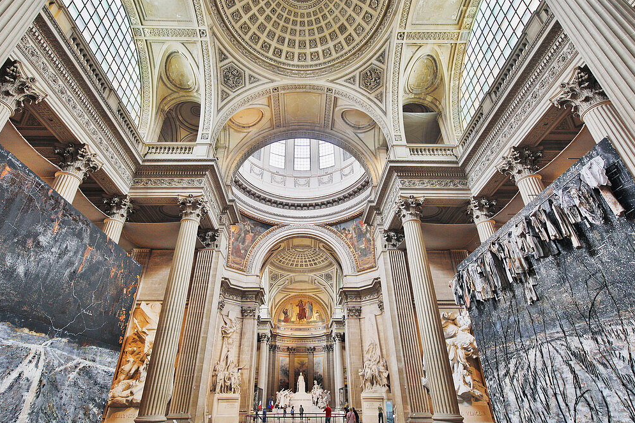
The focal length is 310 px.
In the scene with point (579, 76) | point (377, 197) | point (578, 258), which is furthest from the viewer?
point (377, 197)

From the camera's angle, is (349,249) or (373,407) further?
(349,249)

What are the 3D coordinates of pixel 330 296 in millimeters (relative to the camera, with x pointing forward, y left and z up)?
(35483, -1388, -9592)

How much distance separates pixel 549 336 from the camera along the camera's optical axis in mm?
5538

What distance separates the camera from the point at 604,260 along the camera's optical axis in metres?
4.70

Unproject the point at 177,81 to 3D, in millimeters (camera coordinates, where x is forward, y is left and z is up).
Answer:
(13226, 6031, 5583)

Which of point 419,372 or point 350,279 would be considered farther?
point 350,279

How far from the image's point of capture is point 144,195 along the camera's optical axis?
35.6 feet

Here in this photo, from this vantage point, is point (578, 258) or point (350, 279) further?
point (350, 279)

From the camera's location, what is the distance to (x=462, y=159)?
37.2ft

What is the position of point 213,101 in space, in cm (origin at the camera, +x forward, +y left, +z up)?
(1260, 427, 449)

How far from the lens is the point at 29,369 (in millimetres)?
5357

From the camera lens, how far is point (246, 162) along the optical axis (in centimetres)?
2687

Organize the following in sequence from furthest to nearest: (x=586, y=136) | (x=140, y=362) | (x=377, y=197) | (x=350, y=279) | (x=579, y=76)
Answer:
(x=350, y=279) → (x=377, y=197) → (x=140, y=362) → (x=586, y=136) → (x=579, y=76)

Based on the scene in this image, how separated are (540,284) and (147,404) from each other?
944cm

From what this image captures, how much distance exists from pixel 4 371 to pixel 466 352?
1178 cm

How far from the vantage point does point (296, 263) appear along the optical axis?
110ft

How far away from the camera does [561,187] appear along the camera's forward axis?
17.4 feet

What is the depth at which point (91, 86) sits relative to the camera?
822 cm

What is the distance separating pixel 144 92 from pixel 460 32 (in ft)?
41.6

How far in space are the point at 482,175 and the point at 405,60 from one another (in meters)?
5.83

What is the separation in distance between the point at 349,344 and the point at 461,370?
1288cm

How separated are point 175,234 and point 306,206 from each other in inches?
609
